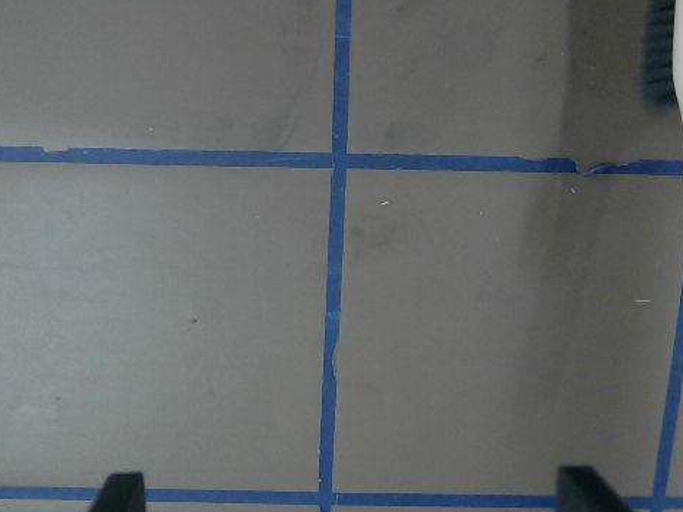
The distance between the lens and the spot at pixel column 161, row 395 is 46 cm.
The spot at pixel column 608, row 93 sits 43 cm from the camera.
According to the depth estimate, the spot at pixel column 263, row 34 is 41 cm from the camera.
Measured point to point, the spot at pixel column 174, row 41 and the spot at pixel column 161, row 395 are 24 cm apart.
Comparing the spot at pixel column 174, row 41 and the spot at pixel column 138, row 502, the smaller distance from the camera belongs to the spot at pixel column 138, row 502.
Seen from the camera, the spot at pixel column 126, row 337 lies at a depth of 45 cm.
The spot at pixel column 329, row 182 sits 43 cm from the camera.
